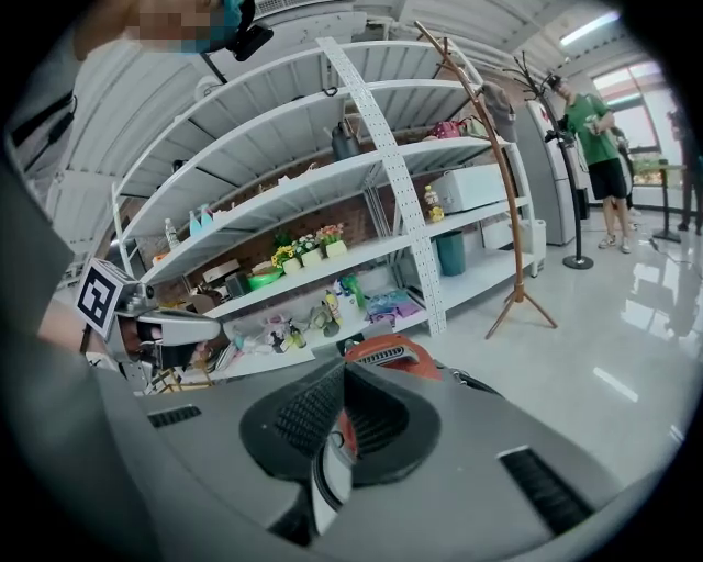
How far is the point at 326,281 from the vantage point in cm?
145.5

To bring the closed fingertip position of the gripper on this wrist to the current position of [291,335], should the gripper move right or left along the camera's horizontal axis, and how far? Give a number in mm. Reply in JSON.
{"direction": "left", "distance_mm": 327}

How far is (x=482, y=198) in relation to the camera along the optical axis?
2.592 ft

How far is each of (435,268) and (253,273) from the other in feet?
3.94

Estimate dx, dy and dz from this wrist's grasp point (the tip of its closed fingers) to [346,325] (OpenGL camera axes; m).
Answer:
(-0.003, -0.228, -0.913)

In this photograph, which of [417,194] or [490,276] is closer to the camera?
[490,276]

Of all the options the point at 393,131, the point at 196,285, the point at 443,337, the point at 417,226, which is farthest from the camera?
the point at 196,285

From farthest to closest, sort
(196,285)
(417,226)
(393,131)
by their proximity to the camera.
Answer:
1. (196,285)
2. (393,131)
3. (417,226)

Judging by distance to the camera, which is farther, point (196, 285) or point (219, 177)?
point (196, 285)

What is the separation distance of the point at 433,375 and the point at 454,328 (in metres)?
0.78

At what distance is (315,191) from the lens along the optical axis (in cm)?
89.9

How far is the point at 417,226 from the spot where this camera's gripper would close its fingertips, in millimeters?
786

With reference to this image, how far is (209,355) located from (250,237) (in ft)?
3.32

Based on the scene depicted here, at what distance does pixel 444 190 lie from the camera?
0.90m

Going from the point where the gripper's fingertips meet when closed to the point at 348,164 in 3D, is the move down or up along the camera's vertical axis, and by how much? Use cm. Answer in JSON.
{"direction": "up", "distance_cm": 57.7}

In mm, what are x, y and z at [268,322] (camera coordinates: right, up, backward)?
(-658, -344, -1277)

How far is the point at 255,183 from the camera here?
1.17 metres

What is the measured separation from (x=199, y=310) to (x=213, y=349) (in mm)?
487

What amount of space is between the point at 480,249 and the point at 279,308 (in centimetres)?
201.0

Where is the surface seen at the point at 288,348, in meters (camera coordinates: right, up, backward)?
(-0.385, -0.438, -0.993)

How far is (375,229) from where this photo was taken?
1373 mm

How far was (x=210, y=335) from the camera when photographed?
175 mm

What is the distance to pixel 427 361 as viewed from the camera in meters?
0.30

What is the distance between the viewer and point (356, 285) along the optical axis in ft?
3.90

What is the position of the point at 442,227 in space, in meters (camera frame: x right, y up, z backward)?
(0.474, 0.268, -0.752)

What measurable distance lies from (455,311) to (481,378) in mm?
555

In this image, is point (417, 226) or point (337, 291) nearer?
point (417, 226)
